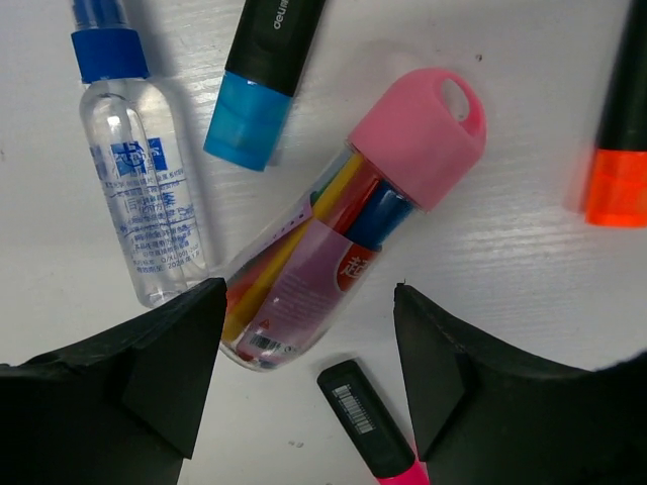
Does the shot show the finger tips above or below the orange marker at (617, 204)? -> below
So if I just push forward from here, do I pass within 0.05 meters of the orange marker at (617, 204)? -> no
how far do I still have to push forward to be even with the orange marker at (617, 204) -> roughly 0.03 meters
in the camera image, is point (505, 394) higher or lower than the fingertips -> lower
